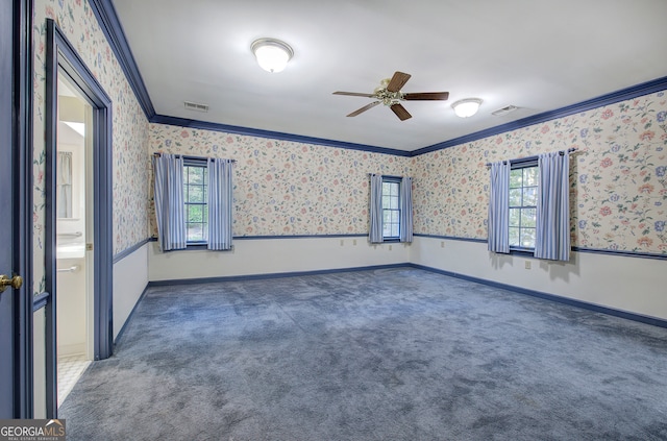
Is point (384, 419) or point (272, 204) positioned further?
point (272, 204)

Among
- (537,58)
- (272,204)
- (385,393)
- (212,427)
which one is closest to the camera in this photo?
(212,427)

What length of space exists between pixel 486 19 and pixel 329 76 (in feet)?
5.06

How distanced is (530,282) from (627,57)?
9.86ft

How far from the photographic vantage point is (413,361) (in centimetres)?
249

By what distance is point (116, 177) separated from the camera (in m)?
2.83

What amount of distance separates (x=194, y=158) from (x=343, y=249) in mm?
3226

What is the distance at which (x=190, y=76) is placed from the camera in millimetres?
3402

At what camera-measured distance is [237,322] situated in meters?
3.32

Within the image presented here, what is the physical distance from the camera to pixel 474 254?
550cm

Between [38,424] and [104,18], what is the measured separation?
2627 mm

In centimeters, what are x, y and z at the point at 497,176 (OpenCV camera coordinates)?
(269, -72, 502)

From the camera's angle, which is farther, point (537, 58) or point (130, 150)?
point (130, 150)

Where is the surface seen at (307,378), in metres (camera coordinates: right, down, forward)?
(-0.18, 1.14, 2.21)

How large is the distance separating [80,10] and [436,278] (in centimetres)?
572

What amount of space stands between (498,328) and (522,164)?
9.21 ft

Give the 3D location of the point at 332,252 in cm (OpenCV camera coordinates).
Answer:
(-1, 65, 619)

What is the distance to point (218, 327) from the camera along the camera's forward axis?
3160mm

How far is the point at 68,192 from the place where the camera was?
4.08 m

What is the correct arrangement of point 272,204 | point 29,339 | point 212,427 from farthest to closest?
point 272,204, point 212,427, point 29,339

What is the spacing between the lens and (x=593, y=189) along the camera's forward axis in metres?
3.97

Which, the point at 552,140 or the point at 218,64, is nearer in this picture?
the point at 218,64

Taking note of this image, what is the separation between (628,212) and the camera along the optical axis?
366 centimetres
